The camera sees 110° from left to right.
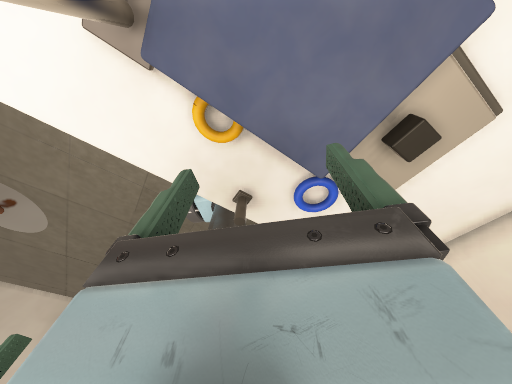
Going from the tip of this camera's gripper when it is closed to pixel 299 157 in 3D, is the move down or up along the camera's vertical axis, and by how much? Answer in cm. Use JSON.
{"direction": "up", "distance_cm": 2.3}

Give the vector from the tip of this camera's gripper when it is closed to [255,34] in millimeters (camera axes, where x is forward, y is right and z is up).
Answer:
(13, -2, 123)

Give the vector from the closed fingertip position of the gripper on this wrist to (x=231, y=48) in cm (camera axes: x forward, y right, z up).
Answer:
(2.0, -2.5, 11.5)

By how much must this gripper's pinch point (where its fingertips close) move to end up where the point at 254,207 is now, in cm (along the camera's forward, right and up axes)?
(19.0, -0.4, -5.0)

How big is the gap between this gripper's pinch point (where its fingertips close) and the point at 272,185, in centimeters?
16.1

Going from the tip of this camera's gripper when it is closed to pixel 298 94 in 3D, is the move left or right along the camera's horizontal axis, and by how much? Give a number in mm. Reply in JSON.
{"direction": "right", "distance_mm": 43}

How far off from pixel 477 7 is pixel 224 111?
23.0 centimetres

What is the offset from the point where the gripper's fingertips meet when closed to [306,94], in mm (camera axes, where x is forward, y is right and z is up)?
(37, 51, 81)

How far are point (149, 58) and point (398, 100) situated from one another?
25.6 centimetres

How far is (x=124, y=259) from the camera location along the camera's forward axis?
0.067m

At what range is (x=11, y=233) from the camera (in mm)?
1631

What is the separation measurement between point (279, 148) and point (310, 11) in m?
0.123

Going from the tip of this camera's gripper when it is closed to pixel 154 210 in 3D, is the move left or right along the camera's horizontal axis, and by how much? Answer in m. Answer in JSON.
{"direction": "left", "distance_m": 0.064}

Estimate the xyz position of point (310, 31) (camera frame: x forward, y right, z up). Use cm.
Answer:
(16.0, 4.8, 14.3)

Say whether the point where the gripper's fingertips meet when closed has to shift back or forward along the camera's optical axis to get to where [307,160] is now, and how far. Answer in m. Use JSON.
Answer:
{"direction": "forward", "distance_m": 0.078}

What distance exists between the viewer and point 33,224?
155.2cm

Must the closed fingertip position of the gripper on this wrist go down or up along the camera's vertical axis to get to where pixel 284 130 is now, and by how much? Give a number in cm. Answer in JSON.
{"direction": "up", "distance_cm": 5.1}

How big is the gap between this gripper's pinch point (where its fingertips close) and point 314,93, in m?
0.107

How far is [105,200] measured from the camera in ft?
4.499

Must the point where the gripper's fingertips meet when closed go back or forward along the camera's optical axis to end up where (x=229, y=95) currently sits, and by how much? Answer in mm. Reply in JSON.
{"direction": "forward", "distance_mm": 42}
